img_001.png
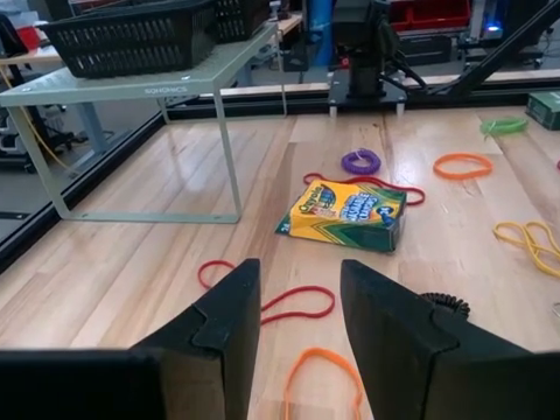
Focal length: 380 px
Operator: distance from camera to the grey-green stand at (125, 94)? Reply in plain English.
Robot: Roughly 0.345 m from the viewpoint.
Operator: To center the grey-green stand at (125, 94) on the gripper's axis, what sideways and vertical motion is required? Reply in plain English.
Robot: 0.142 m left and 0.040 m up, then it's aligned.
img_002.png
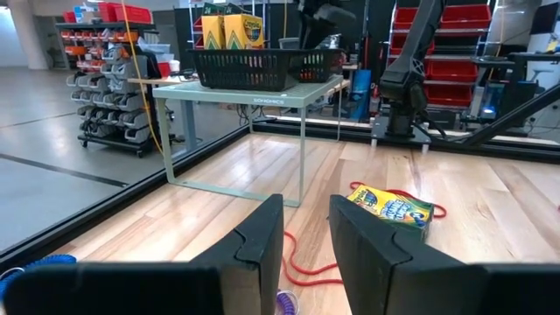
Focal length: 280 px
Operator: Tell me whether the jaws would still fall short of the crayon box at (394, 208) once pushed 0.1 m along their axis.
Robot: yes
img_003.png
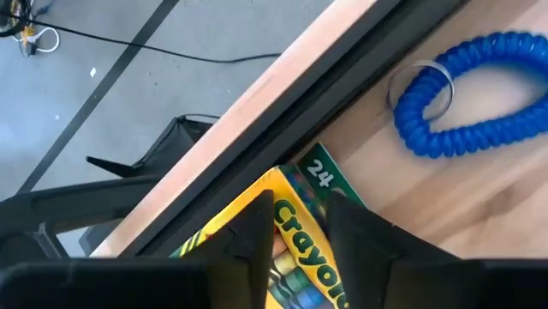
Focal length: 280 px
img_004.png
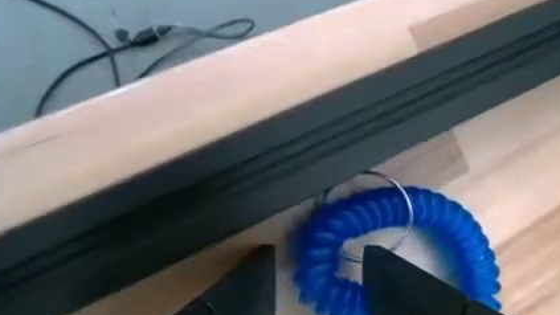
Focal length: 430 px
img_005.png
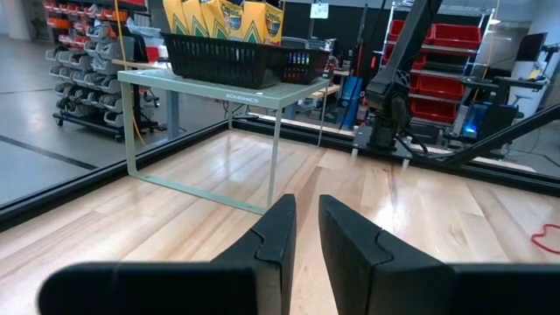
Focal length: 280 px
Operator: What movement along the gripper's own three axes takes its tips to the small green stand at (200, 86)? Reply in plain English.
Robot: It's 0.109 m left, 0.022 m up and 0.254 m forward.
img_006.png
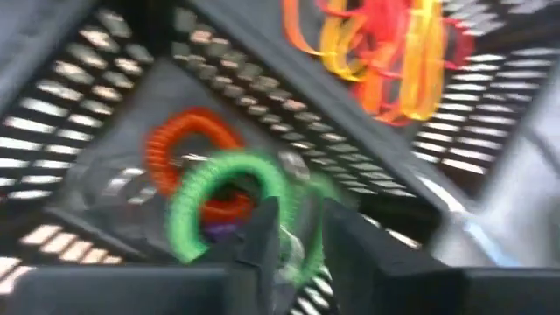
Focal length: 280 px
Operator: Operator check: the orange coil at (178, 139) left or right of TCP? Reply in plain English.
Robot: The orange coil at (178, 139)? left.
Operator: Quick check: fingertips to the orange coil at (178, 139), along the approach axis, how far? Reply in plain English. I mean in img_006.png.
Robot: Approximately 0.031 m.
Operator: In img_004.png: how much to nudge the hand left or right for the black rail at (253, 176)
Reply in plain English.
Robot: For the black rail at (253, 176): 0.016 m left.
